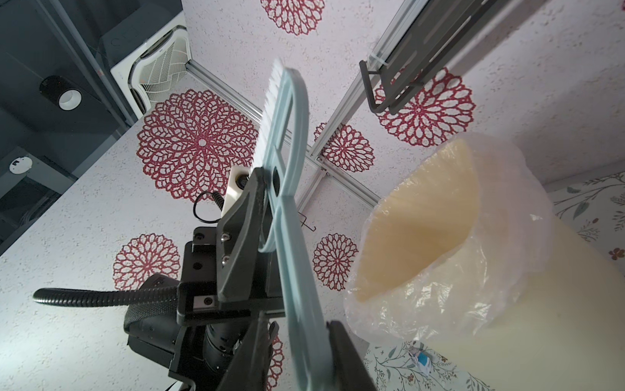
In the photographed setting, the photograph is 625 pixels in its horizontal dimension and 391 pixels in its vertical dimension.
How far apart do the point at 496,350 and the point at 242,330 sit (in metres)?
0.273

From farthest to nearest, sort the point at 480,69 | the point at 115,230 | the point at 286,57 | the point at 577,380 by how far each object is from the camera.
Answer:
1. the point at 115,230
2. the point at 286,57
3. the point at 480,69
4. the point at 577,380

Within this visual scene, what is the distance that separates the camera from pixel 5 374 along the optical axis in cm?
55.6

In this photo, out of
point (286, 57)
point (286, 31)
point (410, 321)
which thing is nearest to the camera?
point (410, 321)

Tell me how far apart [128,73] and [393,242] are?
2720 mm

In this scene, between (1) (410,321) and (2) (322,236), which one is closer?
(1) (410,321)

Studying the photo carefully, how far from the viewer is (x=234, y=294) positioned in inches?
6.56

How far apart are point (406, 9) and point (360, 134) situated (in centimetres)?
34.0

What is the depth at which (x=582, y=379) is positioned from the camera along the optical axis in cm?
28.0

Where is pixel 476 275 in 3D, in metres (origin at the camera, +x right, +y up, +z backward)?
(0.136, -0.062, -0.225)

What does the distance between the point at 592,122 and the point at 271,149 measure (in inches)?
22.42

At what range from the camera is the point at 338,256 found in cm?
86.8

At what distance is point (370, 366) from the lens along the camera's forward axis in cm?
69.6

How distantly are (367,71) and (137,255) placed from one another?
0.730 m

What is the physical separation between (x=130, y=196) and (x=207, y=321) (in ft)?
2.364

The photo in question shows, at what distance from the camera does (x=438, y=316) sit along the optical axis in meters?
0.239

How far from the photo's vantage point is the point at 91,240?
66.7 centimetres

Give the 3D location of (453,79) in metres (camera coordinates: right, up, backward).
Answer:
(0.266, 0.206, -0.500)

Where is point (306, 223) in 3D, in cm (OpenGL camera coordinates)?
(-2.3, -8.5, -85.9)

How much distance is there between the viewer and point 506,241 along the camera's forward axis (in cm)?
23.0

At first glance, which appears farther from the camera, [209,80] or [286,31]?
[209,80]

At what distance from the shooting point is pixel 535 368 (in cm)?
29.1

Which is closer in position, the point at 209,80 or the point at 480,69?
the point at 480,69
